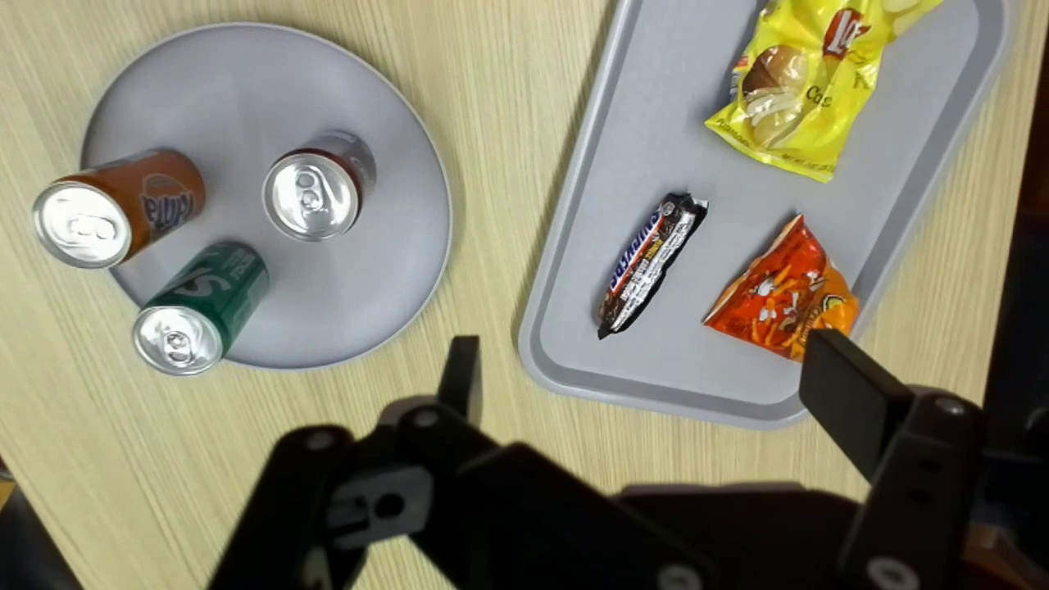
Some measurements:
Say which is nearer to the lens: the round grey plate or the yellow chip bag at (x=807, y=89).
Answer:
Comparing how far the round grey plate and the yellow chip bag at (x=807, y=89) are from the camera, the nearer is the yellow chip bag.
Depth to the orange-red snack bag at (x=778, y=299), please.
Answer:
In camera coordinates, the orange-red snack bag at (x=778, y=299) has a depth of 19.3 inches.
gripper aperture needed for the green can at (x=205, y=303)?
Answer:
Width-wise, the green can at (x=205, y=303) comes in at 2.2 inches.
